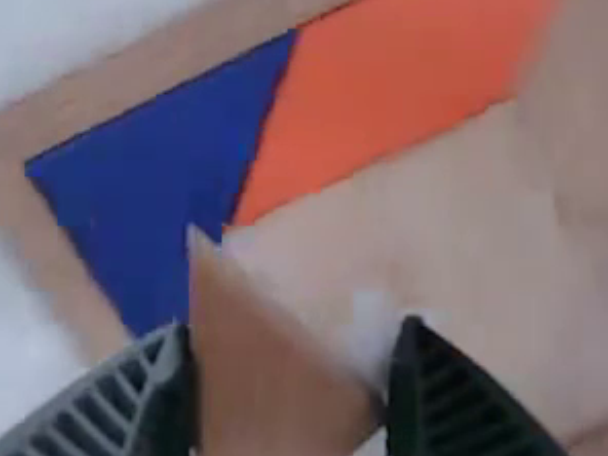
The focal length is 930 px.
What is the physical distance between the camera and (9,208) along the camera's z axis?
15.8cm

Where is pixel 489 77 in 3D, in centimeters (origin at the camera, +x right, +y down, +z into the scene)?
(2.9, -2.4, 14.6)

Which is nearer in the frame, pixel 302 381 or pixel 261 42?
pixel 302 381

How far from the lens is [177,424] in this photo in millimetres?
115

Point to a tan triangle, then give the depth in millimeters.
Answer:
(259, 428), 124 millimeters

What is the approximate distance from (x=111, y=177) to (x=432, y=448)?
0.243 ft

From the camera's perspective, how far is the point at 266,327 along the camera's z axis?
4.70 inches

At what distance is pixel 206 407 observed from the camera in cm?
12.1

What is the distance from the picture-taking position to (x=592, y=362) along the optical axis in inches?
6.94

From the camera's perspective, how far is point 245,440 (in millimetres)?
124

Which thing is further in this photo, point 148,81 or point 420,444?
point 148,81

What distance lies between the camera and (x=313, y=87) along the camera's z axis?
147mm

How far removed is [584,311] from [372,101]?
0.058 metres

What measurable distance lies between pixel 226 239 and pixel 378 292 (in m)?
0.029

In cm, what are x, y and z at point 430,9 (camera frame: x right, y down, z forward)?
(1.9, -3.3, 14.2)

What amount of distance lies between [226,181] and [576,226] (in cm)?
6.1

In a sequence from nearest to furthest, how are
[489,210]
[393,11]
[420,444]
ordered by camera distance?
1. [420,444]
2. [393,11]
3. [489,210]

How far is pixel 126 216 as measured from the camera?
15.7 centimetres
